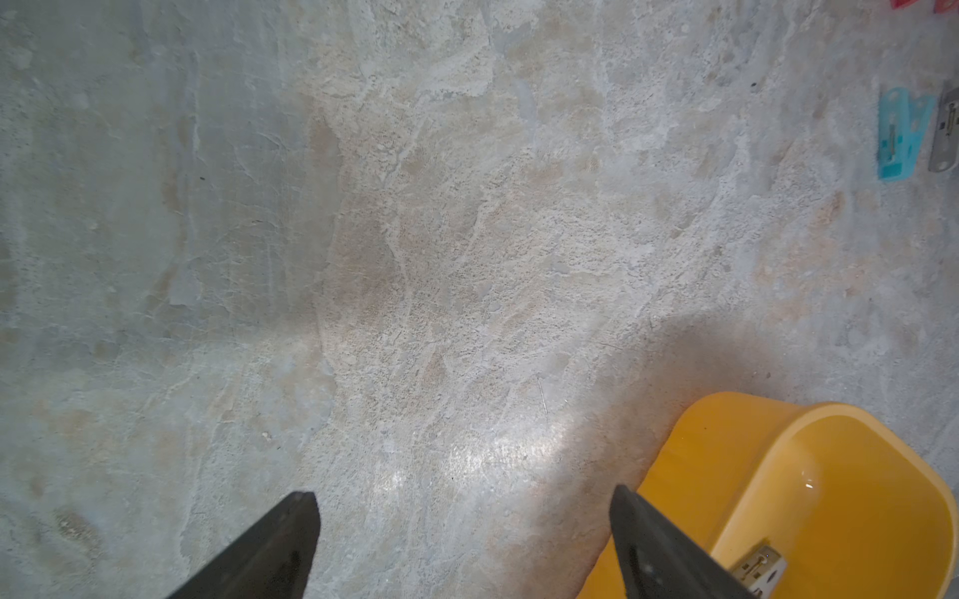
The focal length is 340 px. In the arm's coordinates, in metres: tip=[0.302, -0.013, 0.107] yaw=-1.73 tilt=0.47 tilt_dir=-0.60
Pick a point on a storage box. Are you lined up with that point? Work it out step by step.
Storage box: at (727, 441)
Where the gripper would land: (434, 395)
Offset right in the image ~ 0.156 m
Offset up in the image ~ -0.023 m
Image right, in the arm's axes = (cos(yaw), sin(yaw)) = (cos(-1.73), sin(-1.73)) = (-0.159, -0.987)
Image up, in the arm's axes = (-sin(yaw), cos(yaw)) = (0.987, -0.159)
Move = offset right * image right + offset up * image up = 0.156 * (-0.159, -0.987) + (-0.023) * (0.987, -0.159) = (-0.048, -0.150) m
New position = tip + move = (0.302, -0.013) + (-0.048, -0.150) = (0.254, -0.163) m
Length of the move = sqrt((-0.048)**2 + (-0.150)**2) = 0.157 m
Lined up (within 0.02 m)? 0.157 >= 0.02, so no
